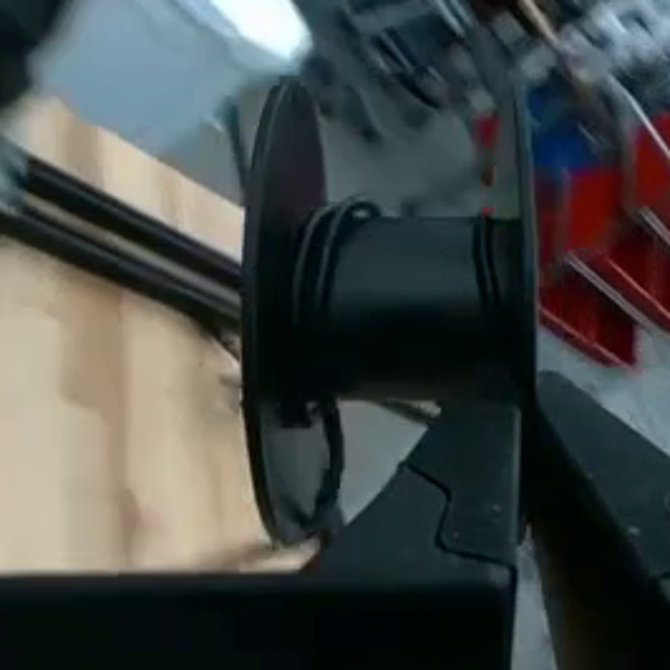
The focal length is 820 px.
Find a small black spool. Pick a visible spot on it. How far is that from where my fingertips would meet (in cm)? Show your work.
Where the fingertips would meet: pixel (523, 400), depth ~ 10.9 cm
Small black spool: pixel (386, 295), depth ~ 12.2 cm
Forward = object depth - fingertip depth = 12.2 - 10.9 = 1.3 cm
Right of the fingertips ~ -1.9 cm
Down from the fingertips ~ -1.3 cm
Total distance = sqrt(forward**2 + right**2 + down**2) = sqrt(1.3**2 + (-1.9)**2 + (-1.3)**2) = 2.6 cm
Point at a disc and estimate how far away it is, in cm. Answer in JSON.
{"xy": [285, 444], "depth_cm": 12.0}
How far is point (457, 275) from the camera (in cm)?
12.2
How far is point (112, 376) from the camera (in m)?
0.58
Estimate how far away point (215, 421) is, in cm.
63.7
